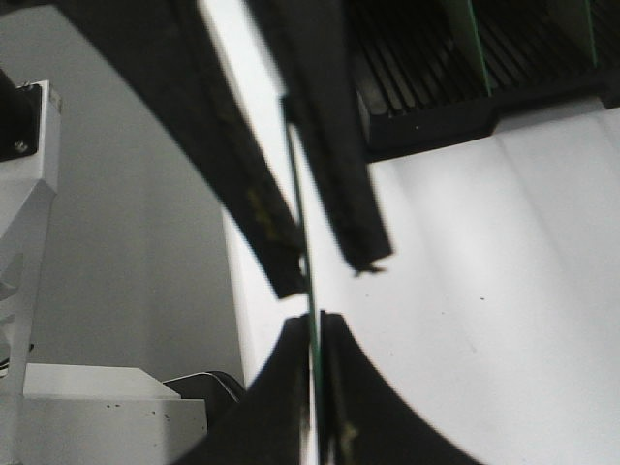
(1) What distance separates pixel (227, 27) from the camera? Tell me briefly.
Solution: 0.437 metres or so.
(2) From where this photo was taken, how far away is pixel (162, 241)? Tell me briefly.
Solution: About 1.236 metres.
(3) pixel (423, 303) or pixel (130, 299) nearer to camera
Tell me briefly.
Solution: pixel (423, 303)
